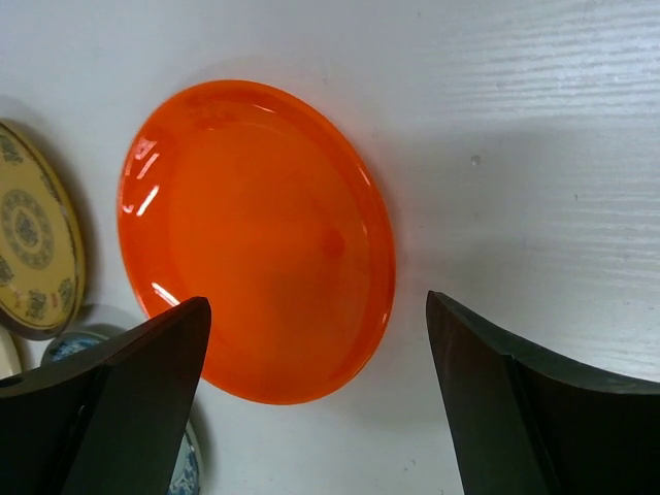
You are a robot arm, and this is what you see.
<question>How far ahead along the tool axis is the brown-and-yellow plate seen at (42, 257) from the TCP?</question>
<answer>9.4 centimetres.</answer>
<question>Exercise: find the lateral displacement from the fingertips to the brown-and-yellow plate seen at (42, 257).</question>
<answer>19.3 centimetres left.</answer>
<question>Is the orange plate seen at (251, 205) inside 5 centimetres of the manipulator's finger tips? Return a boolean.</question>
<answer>False</answer>
